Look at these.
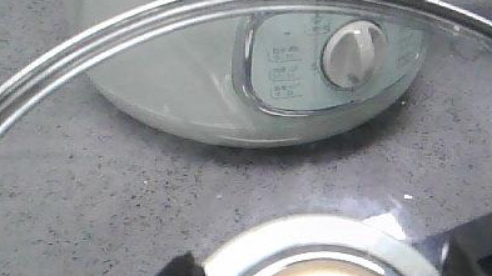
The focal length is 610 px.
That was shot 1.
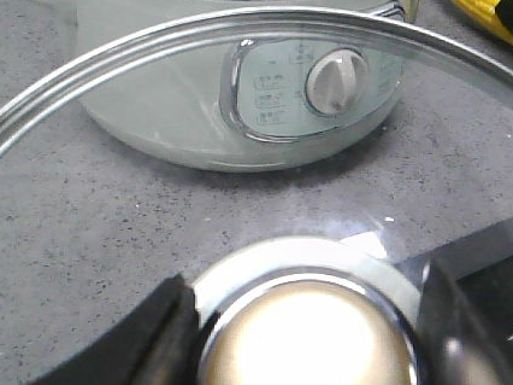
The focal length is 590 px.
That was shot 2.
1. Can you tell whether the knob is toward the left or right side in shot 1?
Right
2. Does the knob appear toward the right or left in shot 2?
Right
